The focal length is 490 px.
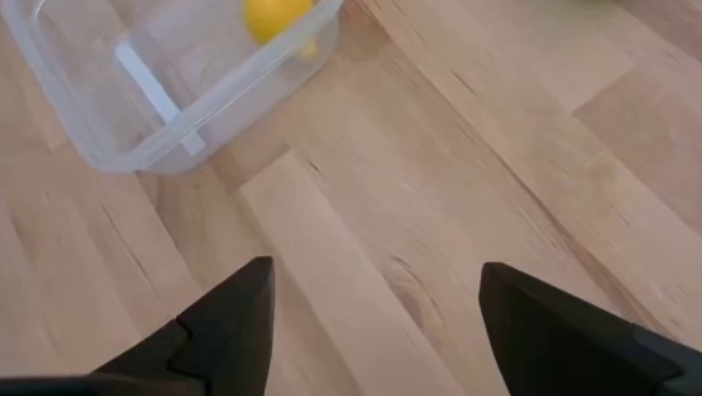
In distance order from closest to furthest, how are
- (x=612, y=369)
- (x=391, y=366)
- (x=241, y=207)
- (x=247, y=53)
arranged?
(x=612, y=369)
(x=391, y=366)
(x=241, y=207)
(x=247, y=53)

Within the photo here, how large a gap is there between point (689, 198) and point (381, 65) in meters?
0.182

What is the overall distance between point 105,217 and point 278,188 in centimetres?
11.9

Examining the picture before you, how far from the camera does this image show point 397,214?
0.279 metres

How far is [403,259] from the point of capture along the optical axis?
271mm

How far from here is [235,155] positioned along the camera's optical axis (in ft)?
1.012

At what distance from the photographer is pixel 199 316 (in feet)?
0.247

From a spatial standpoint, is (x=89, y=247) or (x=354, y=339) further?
(x=89, y=247)

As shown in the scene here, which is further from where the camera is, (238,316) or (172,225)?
(172,225)

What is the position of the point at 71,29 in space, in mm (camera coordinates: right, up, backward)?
(-197, 118, -333)

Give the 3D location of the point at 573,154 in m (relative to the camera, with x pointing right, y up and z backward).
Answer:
(0.121, 0.024, -0.272)

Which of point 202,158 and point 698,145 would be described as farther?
point 202,158

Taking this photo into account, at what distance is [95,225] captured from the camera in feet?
1.027

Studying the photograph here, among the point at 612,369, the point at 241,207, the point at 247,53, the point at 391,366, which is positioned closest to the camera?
the point at 612,369

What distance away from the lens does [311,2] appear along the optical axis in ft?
0.963

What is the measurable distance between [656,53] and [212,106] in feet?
0.806

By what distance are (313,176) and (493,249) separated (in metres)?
0.111

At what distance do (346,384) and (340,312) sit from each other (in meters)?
0.037

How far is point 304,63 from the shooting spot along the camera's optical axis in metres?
0.291

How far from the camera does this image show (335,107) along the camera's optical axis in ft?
1.003

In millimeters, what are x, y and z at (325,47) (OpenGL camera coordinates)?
(-15, 89, -291)

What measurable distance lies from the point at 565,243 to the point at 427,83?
12.0cm

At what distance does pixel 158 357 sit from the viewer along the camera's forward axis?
62mm
